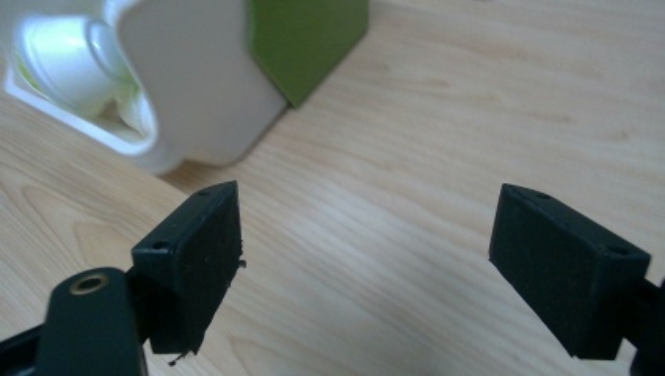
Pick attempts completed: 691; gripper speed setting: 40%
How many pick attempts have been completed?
691 pick attempts have been completed.

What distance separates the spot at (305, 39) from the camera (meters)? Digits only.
0.228

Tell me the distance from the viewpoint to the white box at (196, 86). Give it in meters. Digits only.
0.166

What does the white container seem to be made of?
Smooth plastic, it seems

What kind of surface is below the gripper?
A light wood-grain surface

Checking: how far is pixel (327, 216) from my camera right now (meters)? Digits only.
0.197

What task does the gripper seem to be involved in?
It seems to be handling a container with things inside it, though the exact goal isn't clear.

